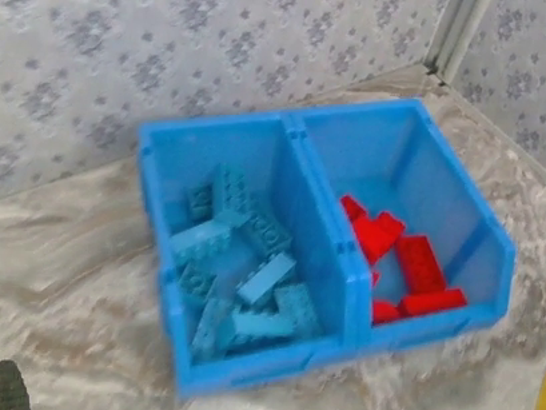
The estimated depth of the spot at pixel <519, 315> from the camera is 55 centimeters.
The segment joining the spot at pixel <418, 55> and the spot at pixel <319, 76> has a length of 20 centimeters.
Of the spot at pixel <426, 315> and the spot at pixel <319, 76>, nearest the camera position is the spot at pixel <426, 315>.
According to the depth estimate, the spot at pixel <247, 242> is 56 centimeters from the camera.
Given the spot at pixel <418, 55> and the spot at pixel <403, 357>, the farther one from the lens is the spot at pixel <418, 55>.
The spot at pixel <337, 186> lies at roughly 63 centimeters from the camera.
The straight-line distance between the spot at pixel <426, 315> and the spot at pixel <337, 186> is 20 centimeters.
